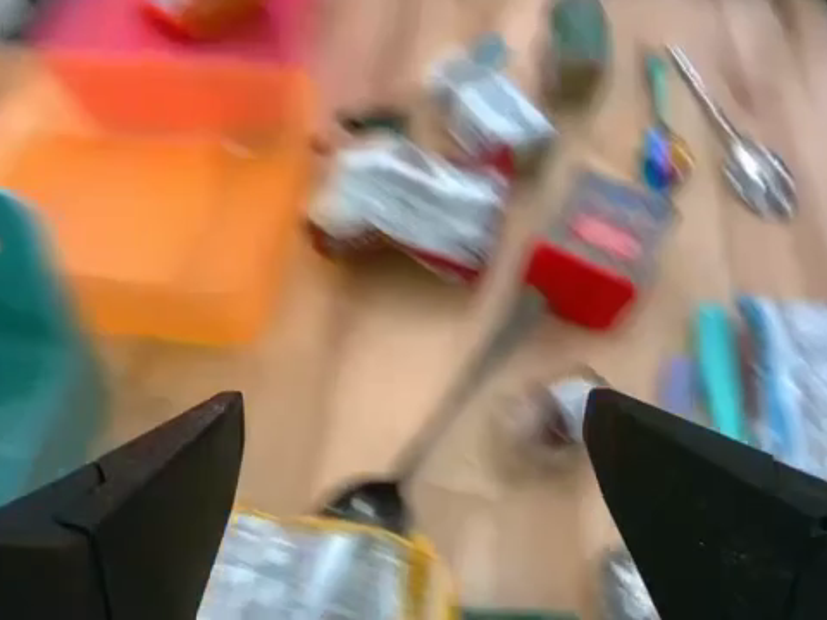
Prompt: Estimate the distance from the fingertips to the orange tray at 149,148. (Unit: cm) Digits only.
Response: 39.1

